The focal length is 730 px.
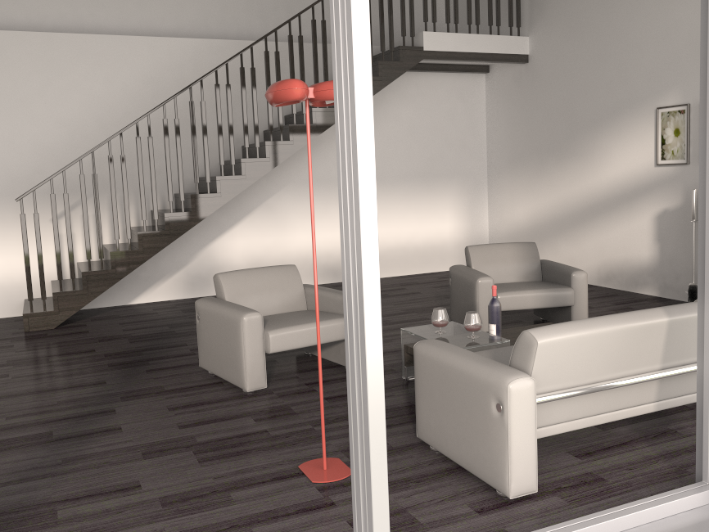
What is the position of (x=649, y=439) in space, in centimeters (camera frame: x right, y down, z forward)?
(148, 87, 360)

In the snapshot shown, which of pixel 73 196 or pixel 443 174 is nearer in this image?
pixel 73 196

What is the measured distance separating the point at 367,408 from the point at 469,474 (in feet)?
4.51

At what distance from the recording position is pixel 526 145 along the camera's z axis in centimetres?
920

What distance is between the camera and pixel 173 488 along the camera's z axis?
10.9ft

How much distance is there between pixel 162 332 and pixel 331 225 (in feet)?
10.2

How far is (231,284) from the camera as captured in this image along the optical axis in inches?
206

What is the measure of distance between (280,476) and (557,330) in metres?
1.44

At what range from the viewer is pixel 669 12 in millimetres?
6929

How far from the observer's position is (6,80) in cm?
767

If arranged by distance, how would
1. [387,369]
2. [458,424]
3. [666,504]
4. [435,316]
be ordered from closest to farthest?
[666,504], [458,424], [435,316], [387,369]

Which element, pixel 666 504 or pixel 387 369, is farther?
pixel 387 369

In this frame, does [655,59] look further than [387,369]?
Yes

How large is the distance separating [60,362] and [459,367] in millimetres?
3780

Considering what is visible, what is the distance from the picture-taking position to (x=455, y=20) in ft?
28.1

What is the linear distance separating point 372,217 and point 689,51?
19.5ft

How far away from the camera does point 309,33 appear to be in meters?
9.92

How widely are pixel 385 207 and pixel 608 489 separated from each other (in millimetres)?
6698

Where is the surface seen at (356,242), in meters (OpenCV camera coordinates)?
(0.01, -0.07, 2.10)

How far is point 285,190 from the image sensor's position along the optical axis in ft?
29.4

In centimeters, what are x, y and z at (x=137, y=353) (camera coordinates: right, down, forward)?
(-176, 71, 596)

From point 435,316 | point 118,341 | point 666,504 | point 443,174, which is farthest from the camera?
point 443,174

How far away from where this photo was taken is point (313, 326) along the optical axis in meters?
4.80
